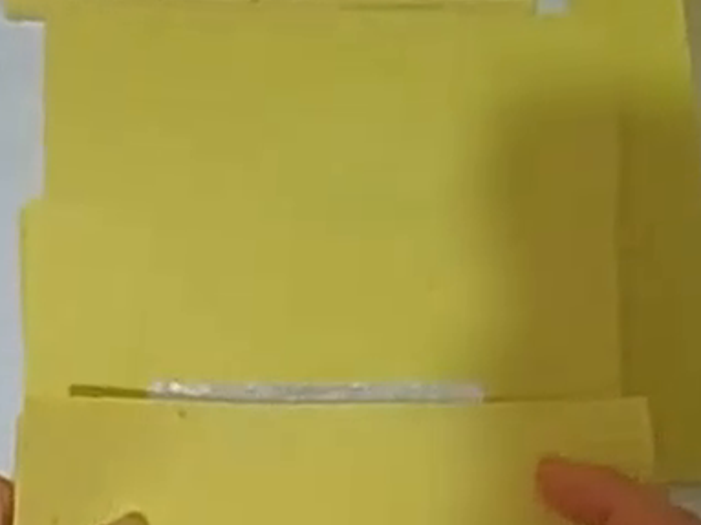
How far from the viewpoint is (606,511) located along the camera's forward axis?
1.088 feet

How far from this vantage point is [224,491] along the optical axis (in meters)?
0.350

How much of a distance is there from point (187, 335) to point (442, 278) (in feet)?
0.227

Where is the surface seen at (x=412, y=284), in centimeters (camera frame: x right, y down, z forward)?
(1.6, 0.6, 37.8)

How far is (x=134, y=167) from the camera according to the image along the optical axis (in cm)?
38.0

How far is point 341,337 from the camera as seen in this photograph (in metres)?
0.378

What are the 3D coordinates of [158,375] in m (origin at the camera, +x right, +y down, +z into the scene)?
(-0.051, 0.030, 0.373)

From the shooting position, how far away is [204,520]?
348 mm

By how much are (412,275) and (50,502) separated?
0.369 feet

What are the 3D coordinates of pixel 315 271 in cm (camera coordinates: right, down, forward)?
(-0.9, 0.3, 37.9)

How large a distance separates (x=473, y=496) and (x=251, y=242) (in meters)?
0.090

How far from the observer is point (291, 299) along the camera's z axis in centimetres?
37.8

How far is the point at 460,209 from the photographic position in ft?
1.256

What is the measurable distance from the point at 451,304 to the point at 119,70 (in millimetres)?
110

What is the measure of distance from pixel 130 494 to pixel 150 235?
0.071 metres

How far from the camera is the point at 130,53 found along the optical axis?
0.393 meters

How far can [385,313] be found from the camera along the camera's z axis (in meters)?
0.377
